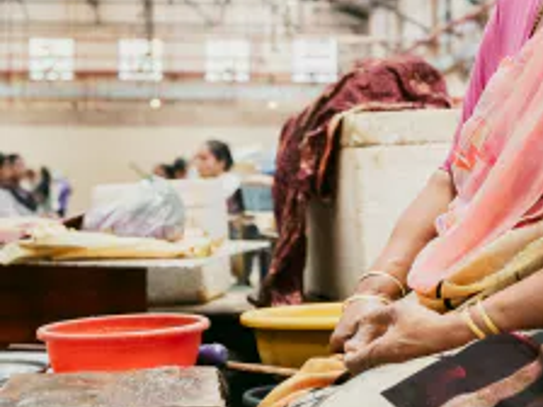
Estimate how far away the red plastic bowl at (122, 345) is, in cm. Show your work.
Edges: (37, 337), (208, 326)
Actual size ≈ 33.6 cm
Size in pixels = √((208 − 37)² + (337 − 326)²) = 171 px
Focal length ≈ 1040 px
Distance = focal length × actual size / size in pixels = 1040 × 33.6 / 171 = 204.4 cm
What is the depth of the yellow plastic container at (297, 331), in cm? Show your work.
Edges: (239, 322), (341, 312)
Actual size ≈ 25.2 cm
Size in pixels = √((341 − 239)² + (322 − 312)²) = 102 px
Distance = focal length × actual size / size in pixels = 1040 × 25.2 / 102 = 256.9 cm
